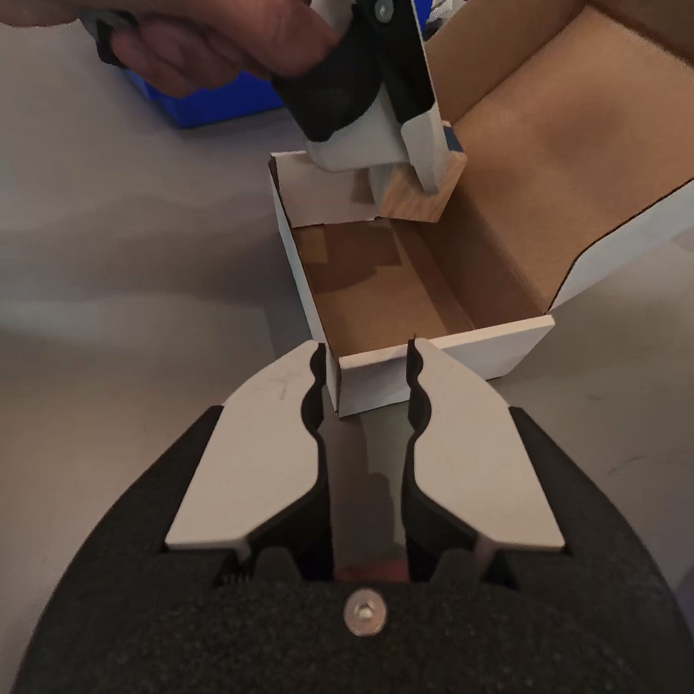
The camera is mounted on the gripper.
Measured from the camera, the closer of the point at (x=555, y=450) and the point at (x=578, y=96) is the point at (x=555, y=450).
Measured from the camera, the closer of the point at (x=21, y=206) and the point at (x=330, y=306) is the point at (x=330, y=306).
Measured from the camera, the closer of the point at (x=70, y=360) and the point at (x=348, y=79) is the point at (x=348, y=79).
